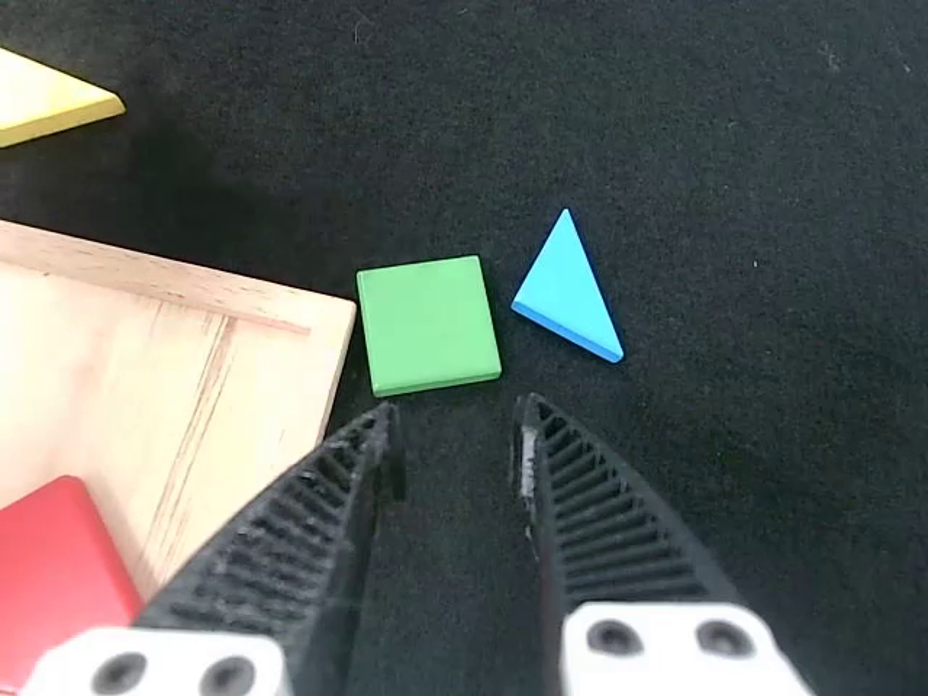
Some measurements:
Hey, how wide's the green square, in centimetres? 3.5 cm
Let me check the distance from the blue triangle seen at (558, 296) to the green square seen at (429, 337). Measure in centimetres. 3.9 cm
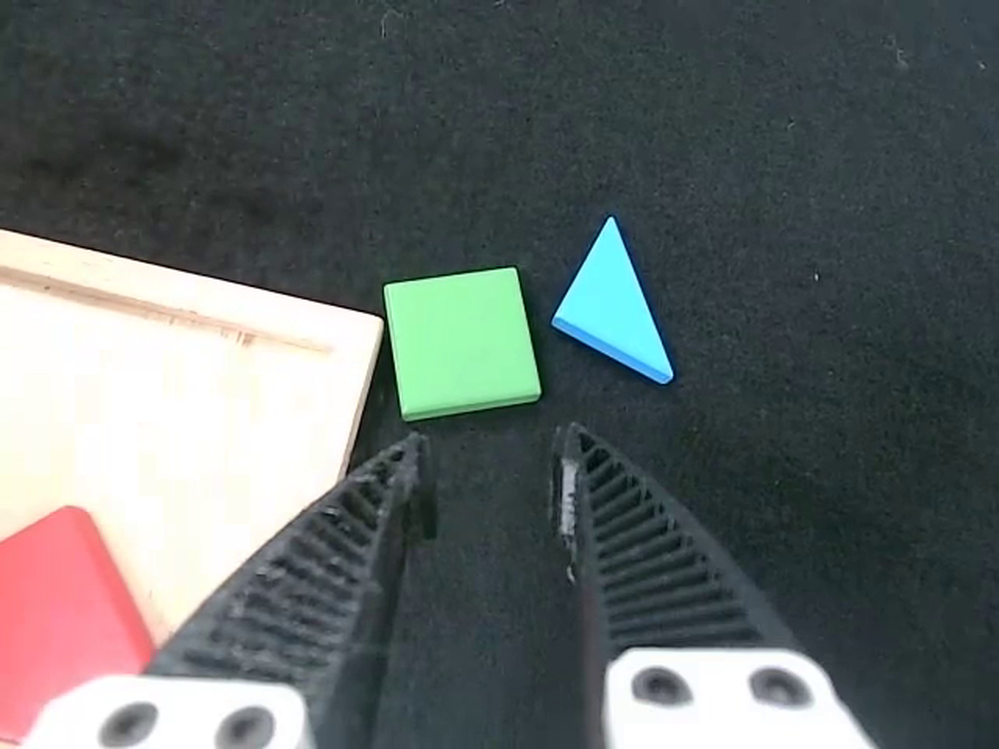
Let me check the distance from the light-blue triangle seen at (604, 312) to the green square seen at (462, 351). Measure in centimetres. 3.9 cm
